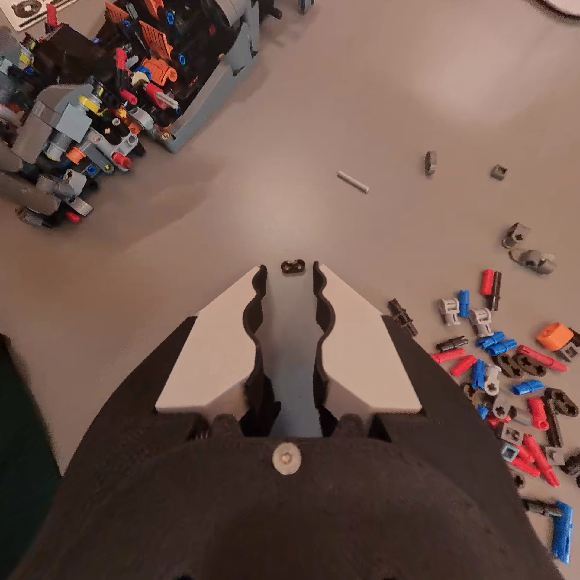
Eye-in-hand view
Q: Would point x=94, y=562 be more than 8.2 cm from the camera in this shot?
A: no
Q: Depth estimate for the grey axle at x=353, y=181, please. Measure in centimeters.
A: around 16.4 cm
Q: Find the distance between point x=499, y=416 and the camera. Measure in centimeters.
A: around 12.5 cm
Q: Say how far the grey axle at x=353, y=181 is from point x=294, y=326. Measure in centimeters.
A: around 10.4 cm
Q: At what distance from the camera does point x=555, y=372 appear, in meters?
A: around 0.135 m
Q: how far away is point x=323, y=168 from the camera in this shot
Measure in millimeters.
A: around 170 mm
